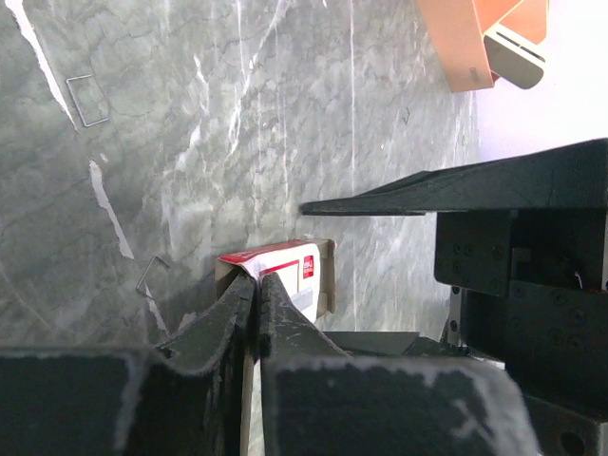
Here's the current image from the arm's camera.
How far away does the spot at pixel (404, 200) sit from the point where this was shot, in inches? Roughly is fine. About 7 inches.
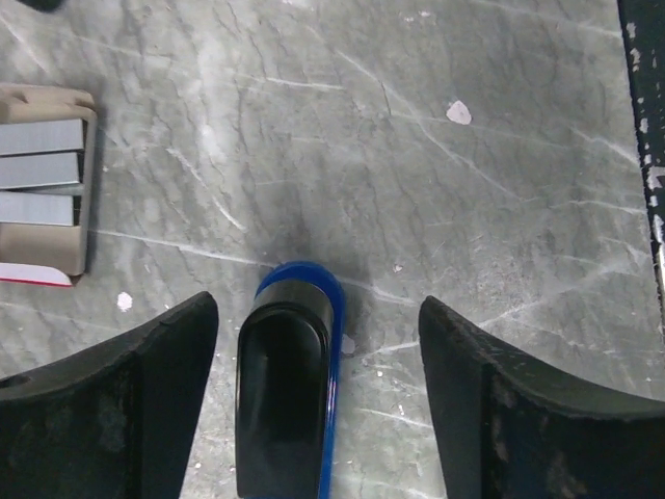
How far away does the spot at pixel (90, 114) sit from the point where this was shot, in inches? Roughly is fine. About 7 inches.
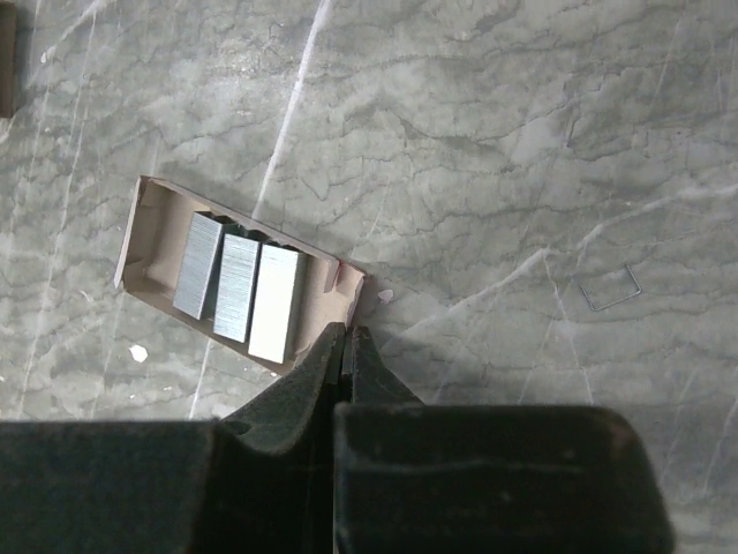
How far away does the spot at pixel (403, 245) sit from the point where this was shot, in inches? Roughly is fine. About 6 inches.
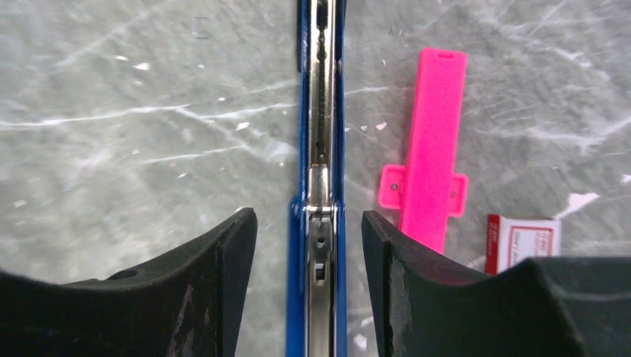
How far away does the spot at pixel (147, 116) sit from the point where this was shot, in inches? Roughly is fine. About 7 inches.
